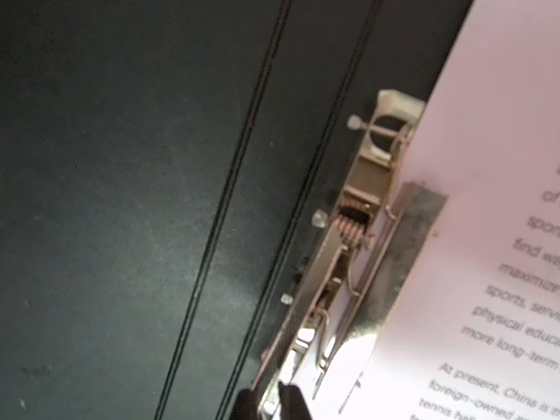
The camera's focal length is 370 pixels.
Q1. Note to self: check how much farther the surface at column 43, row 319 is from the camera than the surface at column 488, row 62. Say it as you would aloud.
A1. four centimetres

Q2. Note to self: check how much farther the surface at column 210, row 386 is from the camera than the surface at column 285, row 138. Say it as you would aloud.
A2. three centimetres

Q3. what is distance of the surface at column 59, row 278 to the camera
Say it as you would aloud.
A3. twelve centimetres

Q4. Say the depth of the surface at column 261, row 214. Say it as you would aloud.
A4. ten centimetres

